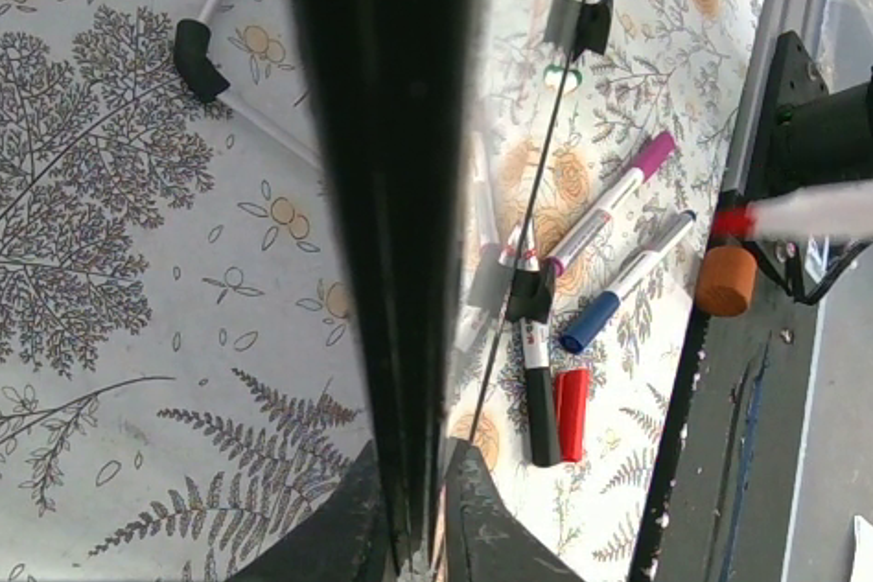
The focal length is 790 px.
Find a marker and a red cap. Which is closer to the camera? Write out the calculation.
Marker: at (649, 256), depth ≈ 40.6 cm
Red cap: at (571, 382), depth ≈ 35.0 cm
Depths: 35.0 < 40.6
Closer: red cap
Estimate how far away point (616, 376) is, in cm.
38.6
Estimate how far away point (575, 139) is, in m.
0.391
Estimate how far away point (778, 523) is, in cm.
46.8
